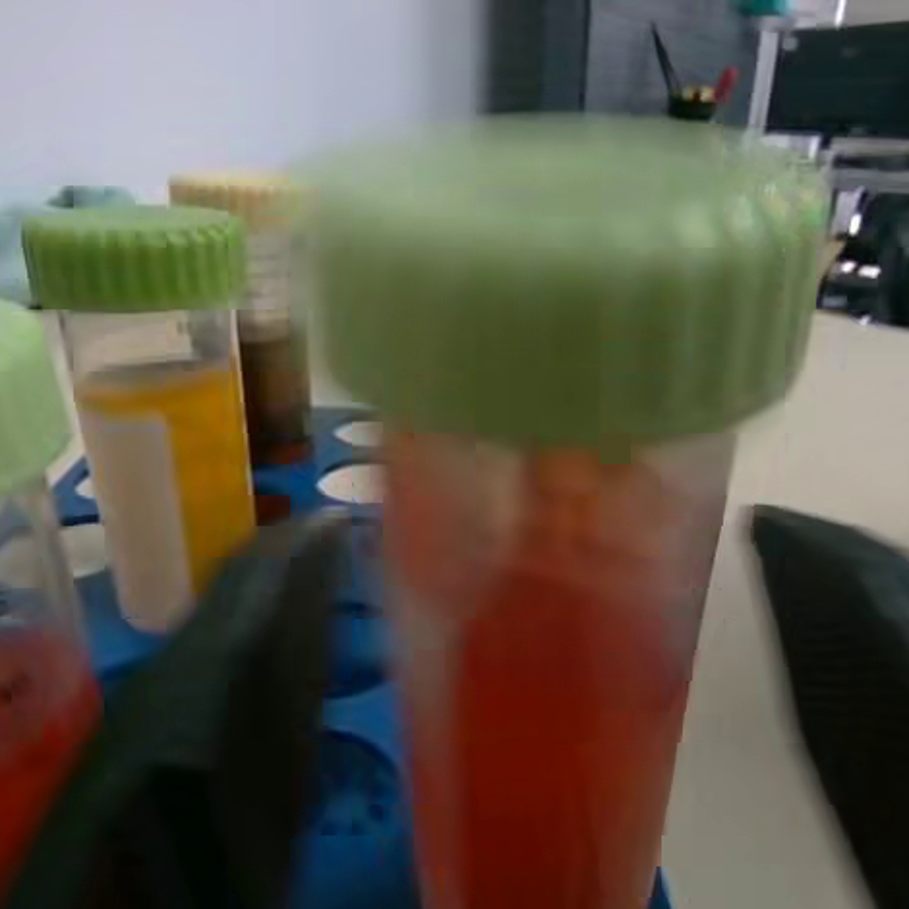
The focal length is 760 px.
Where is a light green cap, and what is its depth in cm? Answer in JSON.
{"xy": [109, 260], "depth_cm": 11.3}
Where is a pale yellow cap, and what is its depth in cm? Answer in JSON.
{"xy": [263, 198], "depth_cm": 17.5}
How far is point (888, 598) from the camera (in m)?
0.072
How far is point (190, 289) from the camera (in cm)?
12.0
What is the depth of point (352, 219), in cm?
7.1
